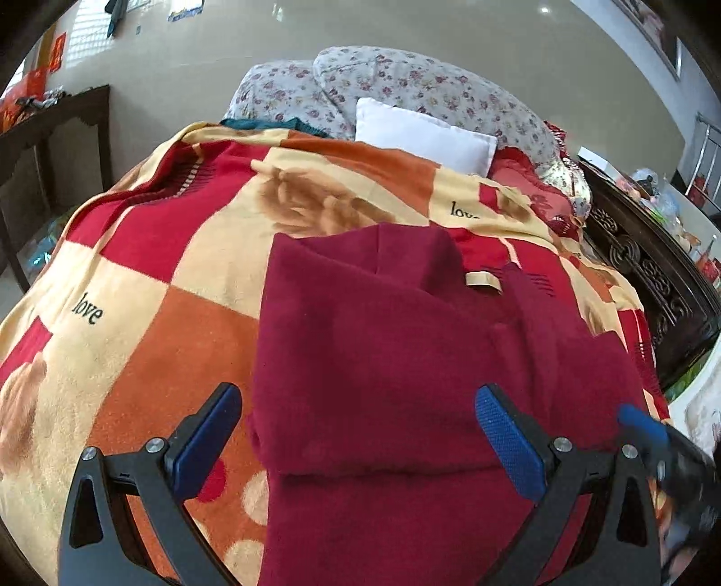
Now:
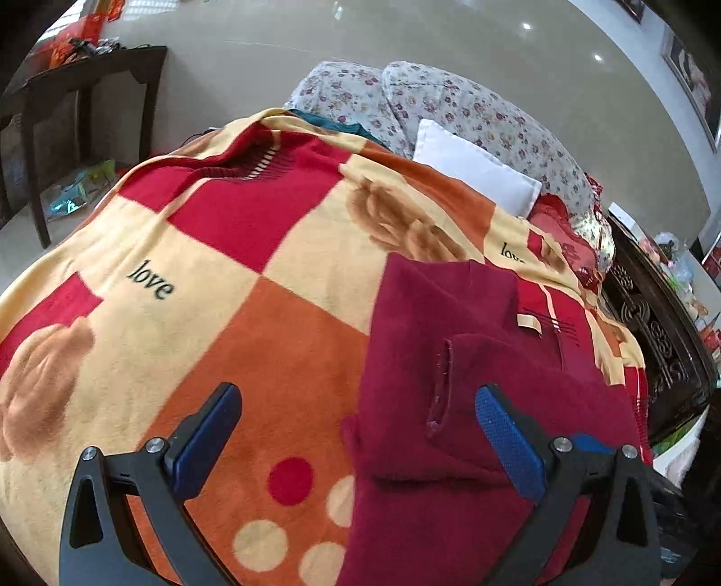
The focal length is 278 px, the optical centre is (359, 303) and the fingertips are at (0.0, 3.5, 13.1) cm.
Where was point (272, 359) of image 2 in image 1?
[181, 363]
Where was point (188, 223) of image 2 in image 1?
[115, 252]
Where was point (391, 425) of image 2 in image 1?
[283, 415]
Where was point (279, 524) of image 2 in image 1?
[201, 522]
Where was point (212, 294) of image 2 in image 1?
[132, 311]
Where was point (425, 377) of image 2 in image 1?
[321, 358]
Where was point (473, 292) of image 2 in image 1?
[384, 258]
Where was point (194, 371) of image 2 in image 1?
[118, 382]
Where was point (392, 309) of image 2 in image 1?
[276, 292]
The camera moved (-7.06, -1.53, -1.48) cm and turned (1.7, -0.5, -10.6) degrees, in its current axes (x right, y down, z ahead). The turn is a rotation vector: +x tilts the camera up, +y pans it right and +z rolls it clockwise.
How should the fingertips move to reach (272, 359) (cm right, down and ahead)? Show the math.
Match in image 1: (181, 363)
Lens distortion: too large to triangulate
Estimated depth ≈ 17.6 cm
Right of the camera ≈ -5.8 cm
Down from the camera ≈ 3.7 cm
From the fingertips = (right, down, depth) − fingertips = (-5.8, 3.7, 17.6) − (0.0, 3.5, 13.1) = (-5.8, 0.2, 4.5) cm
Between the fingers? no
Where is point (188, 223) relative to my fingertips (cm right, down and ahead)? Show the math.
Match in image 1: (115, 252)
Lens distortion: too large to triangulate
Estimated depth ≈ 20.9 cm
Right of the camera ≈ -15.4 cm
Down from the camera ≈ -7.2 cm
From the fingertips = (right, down, depth) − fingertips = (-15.4, -7.2, 20.9) − (0.0, 3.5, 13.1) = (-15.4, -10.7, 7.8) cm
Between the fingers? no
